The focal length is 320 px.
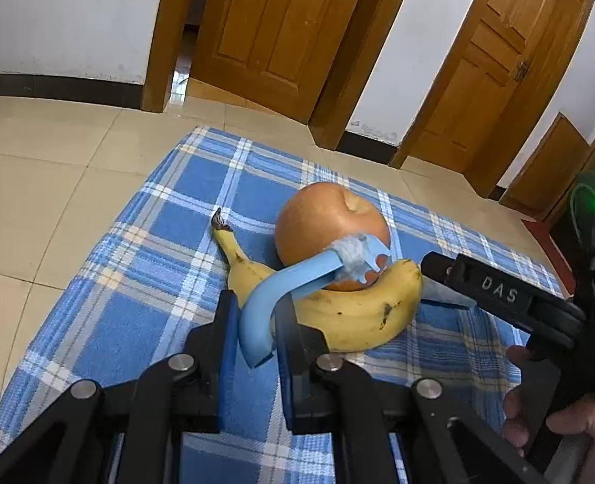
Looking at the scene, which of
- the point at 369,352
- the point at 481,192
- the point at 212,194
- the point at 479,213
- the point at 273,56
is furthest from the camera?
the point at 481,192

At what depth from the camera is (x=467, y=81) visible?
1.63 metres

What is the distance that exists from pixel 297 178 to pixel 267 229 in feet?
0.26

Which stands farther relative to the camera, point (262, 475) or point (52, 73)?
point (52, 73)

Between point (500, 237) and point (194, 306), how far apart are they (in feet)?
6.81

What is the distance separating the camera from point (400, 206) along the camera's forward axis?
33.0cm

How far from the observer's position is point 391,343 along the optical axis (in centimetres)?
20.3

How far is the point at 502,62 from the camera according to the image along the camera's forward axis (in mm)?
1533

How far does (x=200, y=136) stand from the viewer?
0.954ft

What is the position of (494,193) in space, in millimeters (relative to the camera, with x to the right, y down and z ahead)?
(1506, -334, 2102)

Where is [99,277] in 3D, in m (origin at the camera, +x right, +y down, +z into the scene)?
(-0.111, 0.022, 0.158)

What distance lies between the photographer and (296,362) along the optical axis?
8.0 cm

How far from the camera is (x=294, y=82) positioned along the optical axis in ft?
5.16

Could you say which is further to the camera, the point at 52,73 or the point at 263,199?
the point at 52,73

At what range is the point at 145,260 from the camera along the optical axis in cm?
17.9

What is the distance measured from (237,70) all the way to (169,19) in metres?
0.62

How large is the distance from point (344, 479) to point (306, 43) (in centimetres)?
172.8

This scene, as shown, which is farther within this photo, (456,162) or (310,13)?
(456,162)

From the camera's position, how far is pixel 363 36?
3.991 feet

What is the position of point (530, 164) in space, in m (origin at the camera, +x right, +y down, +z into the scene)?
(1.780, -0.527, 1.921)

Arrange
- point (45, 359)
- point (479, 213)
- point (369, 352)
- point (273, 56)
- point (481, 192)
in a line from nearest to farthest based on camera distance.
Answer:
point (45, 359)
point (369, 352)
point (273, 56)
point (479, 213)
point (481, 192)

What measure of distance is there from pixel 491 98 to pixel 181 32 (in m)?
1.94

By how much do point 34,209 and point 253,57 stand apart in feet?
4.39
